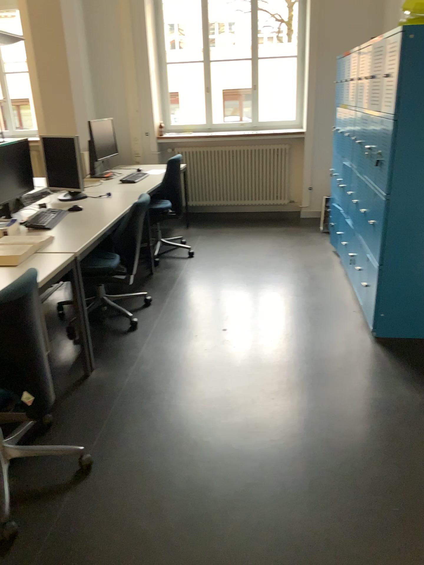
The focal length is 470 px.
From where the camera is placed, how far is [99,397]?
97.6 inches

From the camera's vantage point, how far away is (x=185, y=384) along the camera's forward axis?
8.41ft

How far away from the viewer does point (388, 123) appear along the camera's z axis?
2.38 metres

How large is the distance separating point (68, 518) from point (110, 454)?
339 mm

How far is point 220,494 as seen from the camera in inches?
72.6

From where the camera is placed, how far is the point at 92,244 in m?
2.78

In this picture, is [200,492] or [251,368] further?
[251,368]

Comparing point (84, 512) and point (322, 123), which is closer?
point (84, 512)

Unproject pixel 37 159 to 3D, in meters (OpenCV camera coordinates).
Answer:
(-1.35, -0.91, 3.65)

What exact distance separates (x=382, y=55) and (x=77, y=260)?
2.01 m

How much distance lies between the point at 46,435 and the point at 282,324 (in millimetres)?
1645

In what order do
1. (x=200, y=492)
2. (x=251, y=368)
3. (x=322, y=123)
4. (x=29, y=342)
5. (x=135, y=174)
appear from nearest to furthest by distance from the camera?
(x=29, y=342) < (x=200, y=492) < (x=251, y=368) < (x=135, y=174) < (x=322, y=123)

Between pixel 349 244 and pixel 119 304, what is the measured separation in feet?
5.77

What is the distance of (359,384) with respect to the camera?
8.19 ft

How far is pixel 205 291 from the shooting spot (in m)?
3.74

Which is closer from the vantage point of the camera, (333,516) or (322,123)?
(333,516)

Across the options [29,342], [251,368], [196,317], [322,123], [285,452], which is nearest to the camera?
[29,342]

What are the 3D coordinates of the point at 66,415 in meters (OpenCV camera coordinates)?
(-0.72, 0.69, 2.33)

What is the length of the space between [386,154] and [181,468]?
1791 mm

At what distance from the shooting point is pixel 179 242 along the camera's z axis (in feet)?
15.8

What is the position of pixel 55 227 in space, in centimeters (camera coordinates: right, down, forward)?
(-98, -31, 297)

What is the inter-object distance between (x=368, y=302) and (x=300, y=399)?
88 centimetres

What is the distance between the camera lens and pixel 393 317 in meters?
2.76
